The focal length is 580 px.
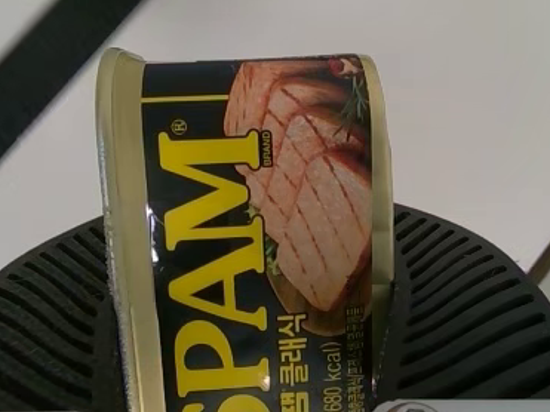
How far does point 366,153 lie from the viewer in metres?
0.10

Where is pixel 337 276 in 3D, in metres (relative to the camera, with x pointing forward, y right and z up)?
(0.096, 0.010, -0.012)

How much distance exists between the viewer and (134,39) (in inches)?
9.64

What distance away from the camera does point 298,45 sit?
0.28 m

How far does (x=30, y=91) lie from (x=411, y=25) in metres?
0.19

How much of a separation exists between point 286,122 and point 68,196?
7.06 inches

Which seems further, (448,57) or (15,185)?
(448,57)

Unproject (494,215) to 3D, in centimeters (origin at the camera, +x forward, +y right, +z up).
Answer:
(36.4, 14.0, -0.6)

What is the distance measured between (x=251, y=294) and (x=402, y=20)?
0.788ft

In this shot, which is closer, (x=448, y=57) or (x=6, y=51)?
(x=6, y=51)

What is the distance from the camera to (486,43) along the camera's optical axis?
0.33 m

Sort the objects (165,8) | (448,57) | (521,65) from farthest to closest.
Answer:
(521,65) → (448,57) → (165,8)

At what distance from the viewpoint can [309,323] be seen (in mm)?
96

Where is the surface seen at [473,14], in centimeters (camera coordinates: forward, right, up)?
(31.5, 10.9, 10.5)

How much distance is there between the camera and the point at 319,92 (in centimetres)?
9.5

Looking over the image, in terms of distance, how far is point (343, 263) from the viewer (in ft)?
0.31

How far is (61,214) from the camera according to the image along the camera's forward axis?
0.25 meters

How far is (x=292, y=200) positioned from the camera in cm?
9.4

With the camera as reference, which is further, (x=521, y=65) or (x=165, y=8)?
(x=521, y=65)

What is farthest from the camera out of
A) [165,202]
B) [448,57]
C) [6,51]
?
[448,57]

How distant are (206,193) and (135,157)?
1.2 cm
